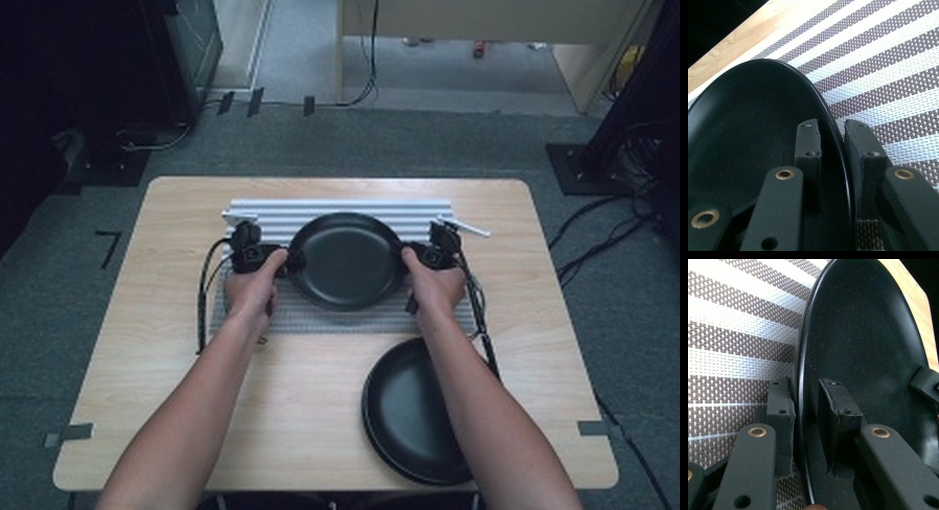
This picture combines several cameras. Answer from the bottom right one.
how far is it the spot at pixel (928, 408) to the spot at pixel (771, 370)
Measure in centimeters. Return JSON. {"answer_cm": 17.5}
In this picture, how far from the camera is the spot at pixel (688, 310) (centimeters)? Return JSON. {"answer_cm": 8.7}
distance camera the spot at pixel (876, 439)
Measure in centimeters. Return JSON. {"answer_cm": 6.8}
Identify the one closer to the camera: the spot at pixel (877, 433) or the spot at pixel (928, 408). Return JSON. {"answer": "spot at pixel (877, 433)"}
